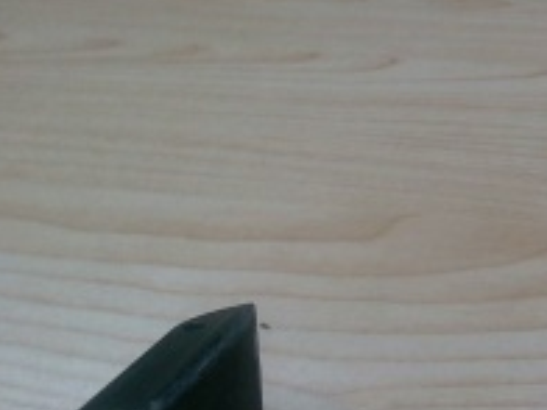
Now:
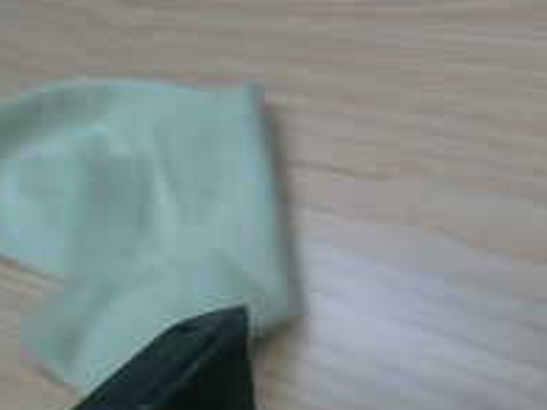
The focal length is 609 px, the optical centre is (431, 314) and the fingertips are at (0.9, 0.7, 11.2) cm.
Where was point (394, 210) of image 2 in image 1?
out of view
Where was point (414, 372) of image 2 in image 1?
out of view
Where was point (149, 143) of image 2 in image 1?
out of view
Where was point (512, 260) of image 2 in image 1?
[93, 234]
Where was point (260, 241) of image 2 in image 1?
out of view
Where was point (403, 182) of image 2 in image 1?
[0, 184]
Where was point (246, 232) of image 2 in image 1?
out of view
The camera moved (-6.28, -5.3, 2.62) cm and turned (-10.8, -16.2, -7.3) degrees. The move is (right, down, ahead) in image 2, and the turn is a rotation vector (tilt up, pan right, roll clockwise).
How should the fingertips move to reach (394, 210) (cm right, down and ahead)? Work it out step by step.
Same point in image 1: out of view, so can't triangulate
Depth ≈ 17.6 cm
Right of the camera = (x − centre x) × depth ÷ focal length = (394 − 431) × 17.6 ÷ 609 = -1.1 cm
Down from the camera = (y − centre y) × depth ÷ focal length = (210 − 314) × 17.6 ÷ 609 = -3.0 cm
Offset = (right, down, depth) − fingertips = (-1.1, -3.0, 17.6) − (0.9, 0.7, 11.2) = (-2.0, -3.7, 6.4) cm
Between the fingers? no
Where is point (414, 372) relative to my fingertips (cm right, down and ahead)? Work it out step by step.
Same point in image 1: out of view, so can't triangulate
Depth ≈ 14.9 cm
Right of the camera = (x − centre x) × depth ÷ focal length = (414 − 431) × 14.9 ÷ 609 = -0.4 cm
Down from the camera = (y − centre y) × depth ÷ focal length = (372 − 314) × 14.9 ÷ 609 = 1.4 cm
Offset = (right, down, depth) − fingertips = (-0.4, 1.4, 14.9) − (0.9, 0.7, 11.2) = (-1.3, 0.7, 3.7) cm
Between the fingers? no
